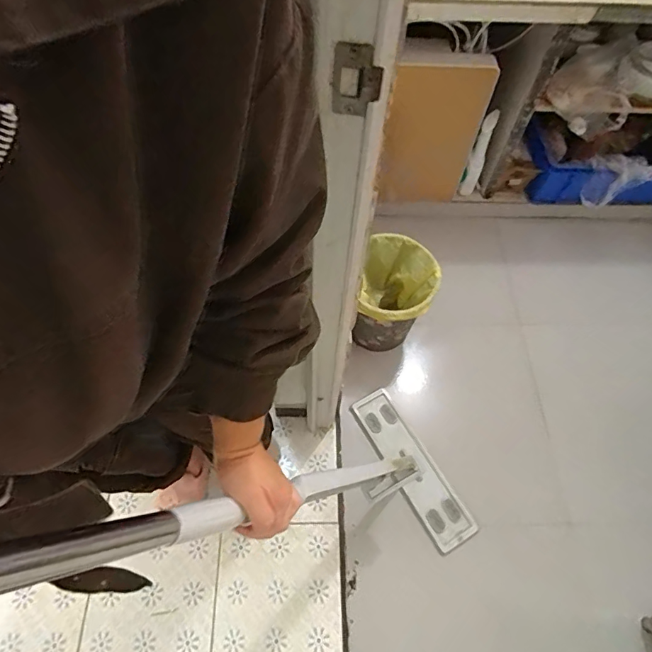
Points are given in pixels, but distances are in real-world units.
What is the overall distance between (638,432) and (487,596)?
46.56 inches

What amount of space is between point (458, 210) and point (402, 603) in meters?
1.38

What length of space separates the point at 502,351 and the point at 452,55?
93.0cm

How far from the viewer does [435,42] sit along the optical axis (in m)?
1.26

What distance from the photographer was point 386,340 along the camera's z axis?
52.19 inches

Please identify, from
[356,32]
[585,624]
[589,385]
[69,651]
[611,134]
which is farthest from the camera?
[589,385]

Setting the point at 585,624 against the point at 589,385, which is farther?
the point at 589,385

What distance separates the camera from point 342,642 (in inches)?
41.88

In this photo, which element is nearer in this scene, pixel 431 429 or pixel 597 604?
pixel 597 604

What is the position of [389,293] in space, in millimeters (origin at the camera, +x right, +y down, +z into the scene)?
(195, -99, 1379)

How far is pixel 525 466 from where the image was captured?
4.916 feet

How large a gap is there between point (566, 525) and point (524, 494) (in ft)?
0.49

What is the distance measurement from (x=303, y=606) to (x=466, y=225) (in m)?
1.41

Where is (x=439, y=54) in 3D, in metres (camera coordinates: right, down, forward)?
(0.320, -0.765, 1.262)

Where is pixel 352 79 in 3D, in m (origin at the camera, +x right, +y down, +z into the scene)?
(0.022, -0.200, 0.365)

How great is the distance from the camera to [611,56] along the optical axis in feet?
4.28

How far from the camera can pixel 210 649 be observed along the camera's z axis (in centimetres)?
104.1

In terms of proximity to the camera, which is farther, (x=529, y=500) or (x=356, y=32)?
(x=529, y=500)

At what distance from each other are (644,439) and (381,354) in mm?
1462

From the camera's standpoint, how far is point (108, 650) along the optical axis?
1.03 metres

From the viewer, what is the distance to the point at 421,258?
4.106ft

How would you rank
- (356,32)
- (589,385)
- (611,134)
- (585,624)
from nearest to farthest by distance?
(356,32)
(585,624)
(611,134)
(589,385)

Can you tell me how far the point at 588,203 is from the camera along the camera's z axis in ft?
5.05
